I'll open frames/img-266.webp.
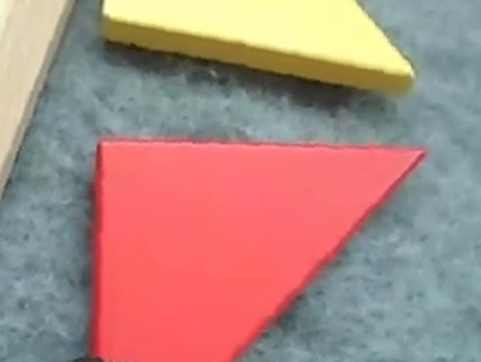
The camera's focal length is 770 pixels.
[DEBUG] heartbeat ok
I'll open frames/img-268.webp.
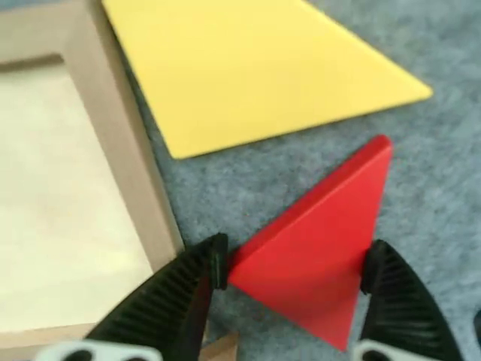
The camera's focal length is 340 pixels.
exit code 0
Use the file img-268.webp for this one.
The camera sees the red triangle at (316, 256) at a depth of 11.3 cm.
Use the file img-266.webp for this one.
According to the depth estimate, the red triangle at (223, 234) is 14.8 cm from the camera.
